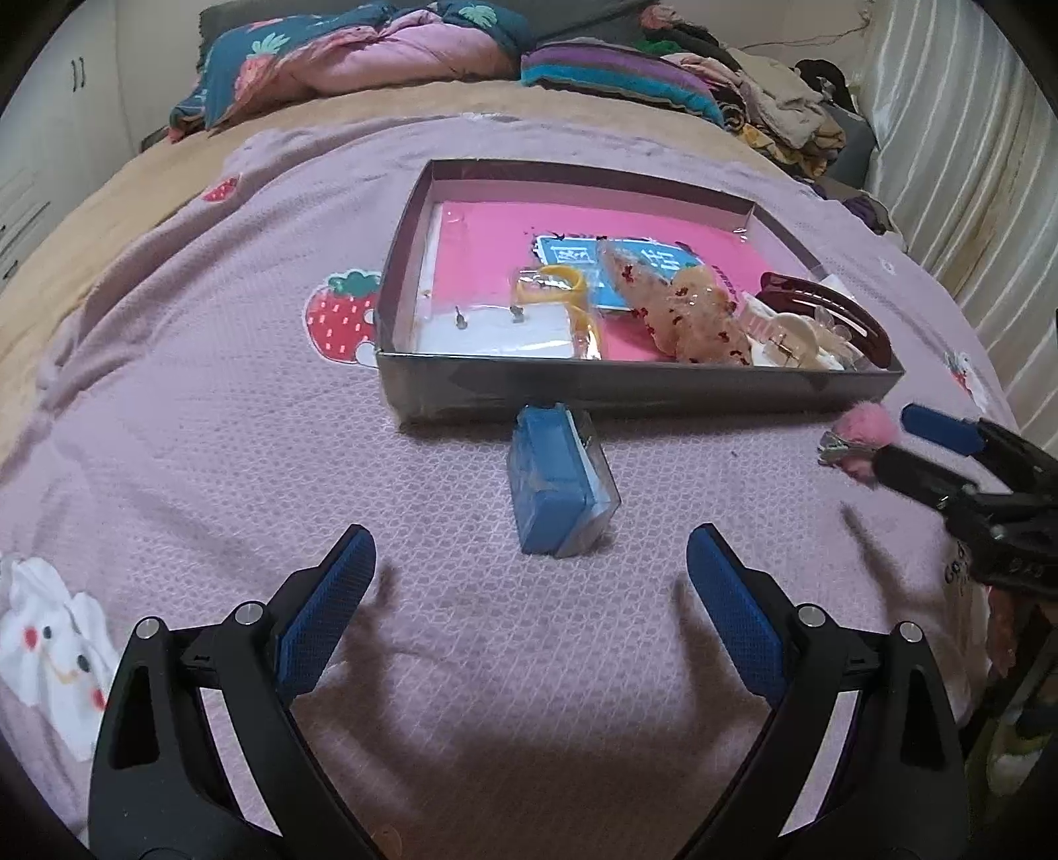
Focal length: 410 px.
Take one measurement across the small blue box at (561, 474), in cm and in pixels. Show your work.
Physical span ≈ 5.1 cm
Endpoints: (551, 408), (574, 555)
Span in the image = √((574 - 551)² + (555 - 408)²) = 149 px
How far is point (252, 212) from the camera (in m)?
0.24
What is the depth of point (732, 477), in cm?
16.0
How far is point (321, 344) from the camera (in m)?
0.18
